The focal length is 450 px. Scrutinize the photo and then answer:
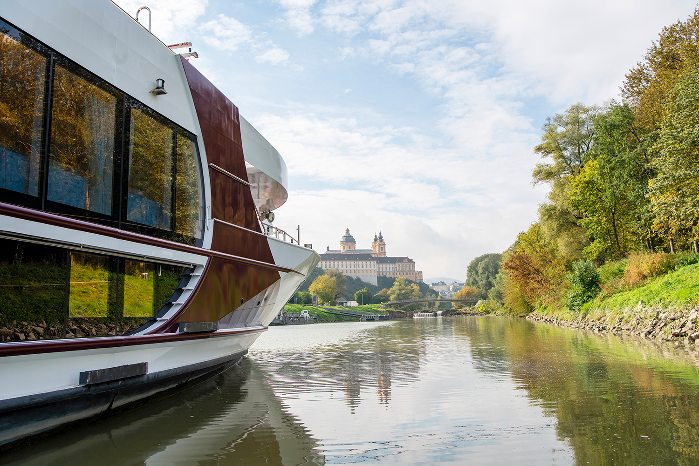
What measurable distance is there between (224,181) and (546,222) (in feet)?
85.3

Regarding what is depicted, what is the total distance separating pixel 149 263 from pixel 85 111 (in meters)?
2.16

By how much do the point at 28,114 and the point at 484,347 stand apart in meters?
13.6

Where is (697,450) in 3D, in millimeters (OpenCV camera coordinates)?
(3045, 1906, 3961)

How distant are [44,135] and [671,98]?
70.3 ft

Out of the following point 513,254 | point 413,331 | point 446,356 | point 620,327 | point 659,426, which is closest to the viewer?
point 659,426

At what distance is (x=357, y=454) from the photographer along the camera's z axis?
4418mm

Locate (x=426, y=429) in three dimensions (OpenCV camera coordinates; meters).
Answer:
(0.88, 2.24, 5.17)

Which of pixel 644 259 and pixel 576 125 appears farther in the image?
pixel 576 125

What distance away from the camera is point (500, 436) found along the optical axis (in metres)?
4.76

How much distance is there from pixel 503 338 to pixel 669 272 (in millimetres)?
6929

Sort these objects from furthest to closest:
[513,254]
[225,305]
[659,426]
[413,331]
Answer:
[513,254] > [413,331] > [225,305] > [659,426]

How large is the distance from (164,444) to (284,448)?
1.37 m

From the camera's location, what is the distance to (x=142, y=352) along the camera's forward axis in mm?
5887

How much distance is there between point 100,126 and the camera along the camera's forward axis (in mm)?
5578

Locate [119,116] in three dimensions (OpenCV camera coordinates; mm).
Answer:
(-2993, -1516, 5898)

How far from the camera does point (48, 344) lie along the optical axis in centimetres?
447

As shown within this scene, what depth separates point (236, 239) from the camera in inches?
323

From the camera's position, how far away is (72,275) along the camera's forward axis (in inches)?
207

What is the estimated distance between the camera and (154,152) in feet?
21.4

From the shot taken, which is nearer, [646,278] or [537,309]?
[646,278]

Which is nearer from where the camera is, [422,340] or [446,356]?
[446,356]

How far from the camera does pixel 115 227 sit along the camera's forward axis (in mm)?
5691
